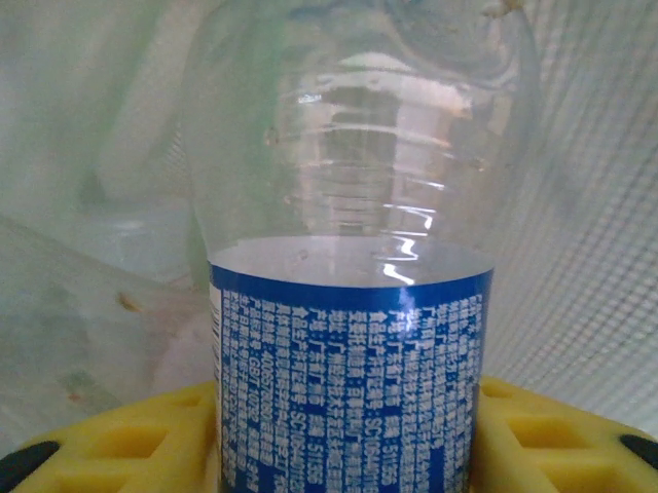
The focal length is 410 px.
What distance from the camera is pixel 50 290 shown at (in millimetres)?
250

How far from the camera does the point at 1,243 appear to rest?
0.812ft

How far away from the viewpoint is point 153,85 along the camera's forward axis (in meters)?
0.31

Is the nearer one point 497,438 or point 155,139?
point 497,438

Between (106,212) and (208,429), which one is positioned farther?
(106,212)

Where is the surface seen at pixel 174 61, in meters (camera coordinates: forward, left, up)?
(0.318, 0.123, 0.147)

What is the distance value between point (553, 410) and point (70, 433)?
8.3 centimetres

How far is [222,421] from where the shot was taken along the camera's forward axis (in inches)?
2.68

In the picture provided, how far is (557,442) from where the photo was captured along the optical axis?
0.226 feet

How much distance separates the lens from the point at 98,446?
6.4 cm

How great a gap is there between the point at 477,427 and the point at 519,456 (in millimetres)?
10

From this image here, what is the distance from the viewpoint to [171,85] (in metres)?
0.31

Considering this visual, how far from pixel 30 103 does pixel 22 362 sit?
17.2 centimetres

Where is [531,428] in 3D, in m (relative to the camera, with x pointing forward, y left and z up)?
(0.070, -0.035, -0.032)

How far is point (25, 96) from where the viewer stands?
27.4cm

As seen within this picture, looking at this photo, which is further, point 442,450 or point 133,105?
point 133,105

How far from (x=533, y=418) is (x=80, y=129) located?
1.042 ft
